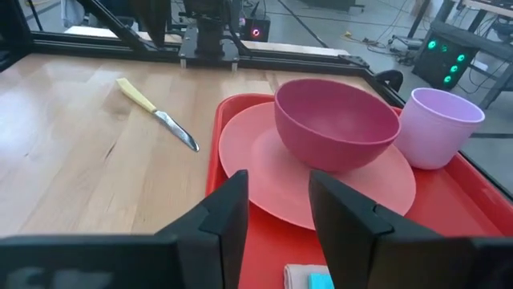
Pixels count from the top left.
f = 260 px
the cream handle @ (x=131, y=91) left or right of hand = left
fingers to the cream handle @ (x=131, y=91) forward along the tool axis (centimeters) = 32.4
